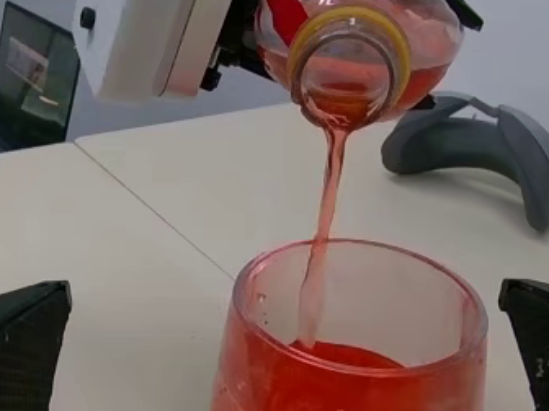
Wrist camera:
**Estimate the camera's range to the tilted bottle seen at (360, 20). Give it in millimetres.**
165 millimetres

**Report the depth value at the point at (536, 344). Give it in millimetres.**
95 millimetres

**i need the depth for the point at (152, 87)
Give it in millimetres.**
176 millimetres

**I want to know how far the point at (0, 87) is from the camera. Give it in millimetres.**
967 millimetres

